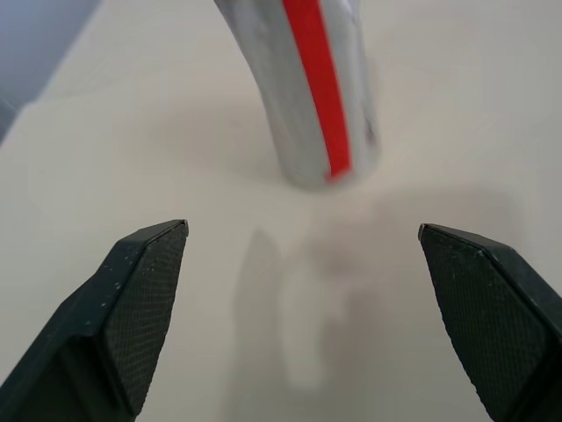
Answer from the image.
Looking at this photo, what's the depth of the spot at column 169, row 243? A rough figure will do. Its depth is about 0.09 m.
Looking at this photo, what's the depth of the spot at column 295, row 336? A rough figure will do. Its depth is about 0.13 m.
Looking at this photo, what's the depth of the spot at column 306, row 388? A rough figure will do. Its depth is about 0.12 m.
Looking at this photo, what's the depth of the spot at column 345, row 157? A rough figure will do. Its depth is about 0.14 m.
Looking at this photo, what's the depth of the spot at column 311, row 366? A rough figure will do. Its depth is about 0.12 m.
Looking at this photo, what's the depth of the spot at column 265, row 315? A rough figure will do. Its depth is about 0.14 m.
